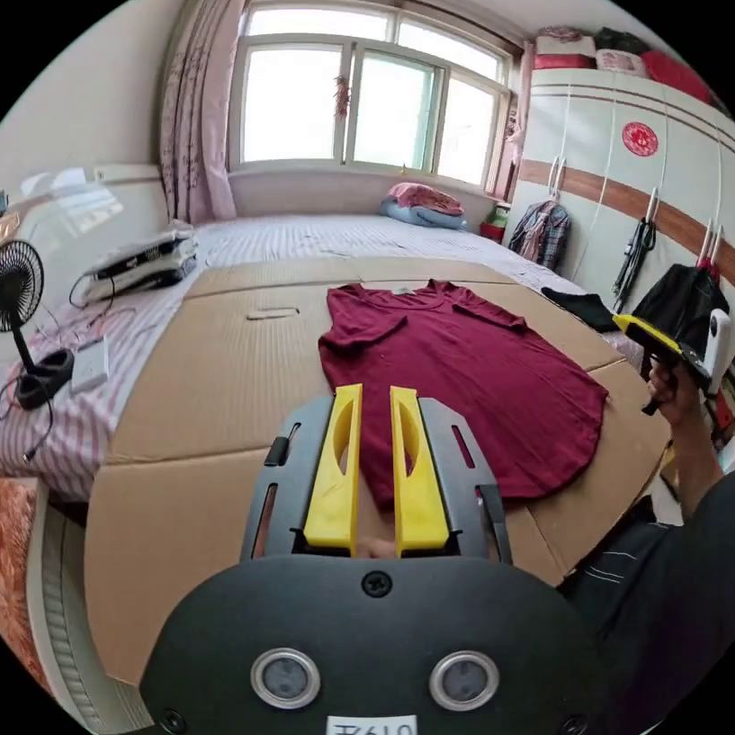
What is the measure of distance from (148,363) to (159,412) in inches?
7.52

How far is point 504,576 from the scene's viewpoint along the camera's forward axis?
0.04 metres

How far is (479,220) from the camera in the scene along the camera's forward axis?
10.314 ft

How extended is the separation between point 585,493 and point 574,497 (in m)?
0.03

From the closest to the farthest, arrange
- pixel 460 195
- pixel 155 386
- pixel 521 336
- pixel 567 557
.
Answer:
1. pixel 567 557
2. pixel 155 386
3. pixel 521 336
4. pixel 460 195

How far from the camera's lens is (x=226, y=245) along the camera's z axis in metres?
1.35

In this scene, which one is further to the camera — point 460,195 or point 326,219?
point 460,195

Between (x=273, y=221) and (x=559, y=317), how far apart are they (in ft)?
7.50

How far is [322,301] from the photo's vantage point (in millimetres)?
727

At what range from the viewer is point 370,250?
137.4cm

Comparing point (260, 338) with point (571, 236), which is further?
point (571, 236)

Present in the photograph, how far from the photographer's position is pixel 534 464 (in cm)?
33.9

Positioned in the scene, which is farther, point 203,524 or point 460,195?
point 460,195

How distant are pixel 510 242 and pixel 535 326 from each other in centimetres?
267.8

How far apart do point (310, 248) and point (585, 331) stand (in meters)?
1.39

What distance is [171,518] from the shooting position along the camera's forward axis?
0.737 ft

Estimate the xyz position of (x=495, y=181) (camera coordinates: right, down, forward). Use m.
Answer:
(1.923, -2.885, 3.006)

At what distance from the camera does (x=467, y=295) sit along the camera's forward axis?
32.84 inches

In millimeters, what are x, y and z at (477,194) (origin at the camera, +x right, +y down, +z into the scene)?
(1503, -2427, 2890)

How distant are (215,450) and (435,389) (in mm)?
380

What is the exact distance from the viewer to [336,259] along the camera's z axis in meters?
1.08

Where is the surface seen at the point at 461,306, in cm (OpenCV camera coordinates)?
(28.3, -18.9, 73.2)

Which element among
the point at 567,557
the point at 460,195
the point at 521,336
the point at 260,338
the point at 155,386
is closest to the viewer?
the point at 567,557
